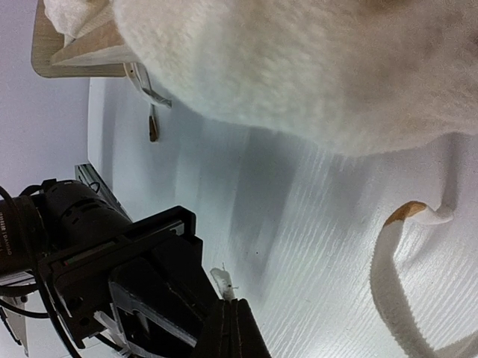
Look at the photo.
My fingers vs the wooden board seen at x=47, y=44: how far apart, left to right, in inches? 9.5 in left
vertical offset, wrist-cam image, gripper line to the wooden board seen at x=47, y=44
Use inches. 5.5 in up
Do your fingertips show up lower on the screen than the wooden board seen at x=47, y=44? yes
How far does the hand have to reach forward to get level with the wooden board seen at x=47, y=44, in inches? 9.4 in
